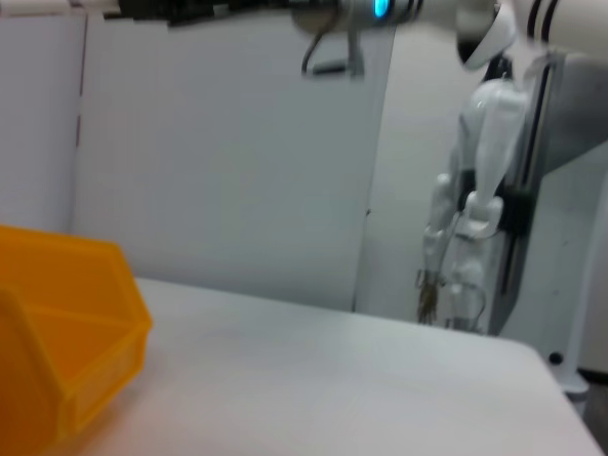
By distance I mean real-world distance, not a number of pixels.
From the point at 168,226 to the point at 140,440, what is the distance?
44.8cm

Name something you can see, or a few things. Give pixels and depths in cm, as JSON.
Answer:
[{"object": "yellow bin", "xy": [49, 357], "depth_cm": 35.9}]

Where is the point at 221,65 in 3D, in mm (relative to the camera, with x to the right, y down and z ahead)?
(-106, -211, 807)

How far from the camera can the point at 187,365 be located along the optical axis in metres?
0.57

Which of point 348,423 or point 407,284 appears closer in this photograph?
point 348,423

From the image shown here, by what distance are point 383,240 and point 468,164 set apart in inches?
27.99

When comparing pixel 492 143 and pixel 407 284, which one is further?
pixel 407 284

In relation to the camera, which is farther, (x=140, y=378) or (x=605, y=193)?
(x=605, y=193)

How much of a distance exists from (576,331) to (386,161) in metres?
1.01

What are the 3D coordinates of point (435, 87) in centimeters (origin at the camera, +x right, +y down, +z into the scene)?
(52.5, -56.4, 251.5)

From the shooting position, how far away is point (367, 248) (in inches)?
105.85

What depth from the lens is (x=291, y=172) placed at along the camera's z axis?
0.81 meters

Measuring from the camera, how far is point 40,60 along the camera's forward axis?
0.73m

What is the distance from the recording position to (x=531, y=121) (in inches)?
78.00

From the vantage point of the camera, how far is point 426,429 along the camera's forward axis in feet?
1.66

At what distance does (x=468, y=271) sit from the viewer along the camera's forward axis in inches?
73.41

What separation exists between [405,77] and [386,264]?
30.83 inches

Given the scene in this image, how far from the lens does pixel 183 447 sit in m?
0.43
